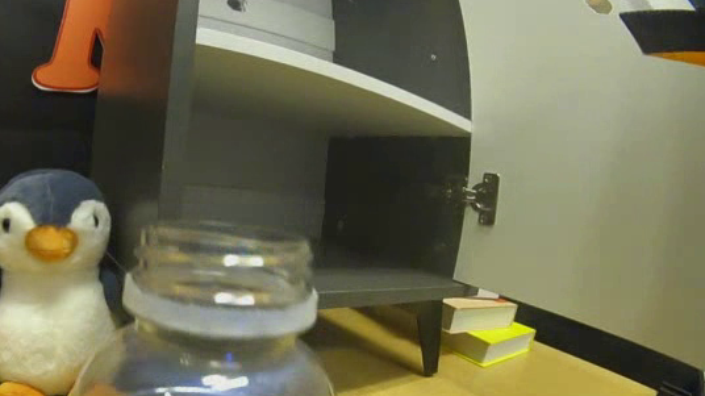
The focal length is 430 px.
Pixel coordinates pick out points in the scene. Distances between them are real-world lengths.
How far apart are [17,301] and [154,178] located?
0.172 meters

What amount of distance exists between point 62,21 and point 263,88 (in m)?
0.455

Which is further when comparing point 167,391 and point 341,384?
point 341,384

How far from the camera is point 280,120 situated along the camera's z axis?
0.550 meters

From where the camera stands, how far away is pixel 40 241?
0.242 m

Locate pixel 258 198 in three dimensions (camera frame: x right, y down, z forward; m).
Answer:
(-0.130, 0.000, 0.577)

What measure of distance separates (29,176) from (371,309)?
0.601 metres

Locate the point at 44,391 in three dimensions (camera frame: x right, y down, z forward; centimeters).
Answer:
(-25.1, 18.4, 24.6)

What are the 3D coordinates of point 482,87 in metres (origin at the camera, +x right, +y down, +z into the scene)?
(0.166, -0.151, 0.478)

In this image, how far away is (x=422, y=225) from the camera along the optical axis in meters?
0.519

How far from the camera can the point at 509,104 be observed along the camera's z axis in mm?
450

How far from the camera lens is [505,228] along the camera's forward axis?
0.438m

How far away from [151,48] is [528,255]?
0.404 metres

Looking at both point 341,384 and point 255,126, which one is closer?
point 341,384

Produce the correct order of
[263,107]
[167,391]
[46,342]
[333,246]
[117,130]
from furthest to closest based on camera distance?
1. [333,246]
2. [263,107]
3. [117,130]
4. [46,342]
5. [167,391]

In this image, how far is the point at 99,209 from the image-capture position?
0.954 feet

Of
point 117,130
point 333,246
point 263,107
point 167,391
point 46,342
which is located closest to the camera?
point 167,391

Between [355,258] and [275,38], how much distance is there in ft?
1.301

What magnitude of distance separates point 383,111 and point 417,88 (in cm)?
16.2

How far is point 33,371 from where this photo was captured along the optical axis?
0.237 metres

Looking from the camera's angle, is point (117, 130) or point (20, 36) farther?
point (20, 36)

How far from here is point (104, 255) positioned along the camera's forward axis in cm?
30.9

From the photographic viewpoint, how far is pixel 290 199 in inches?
24.15
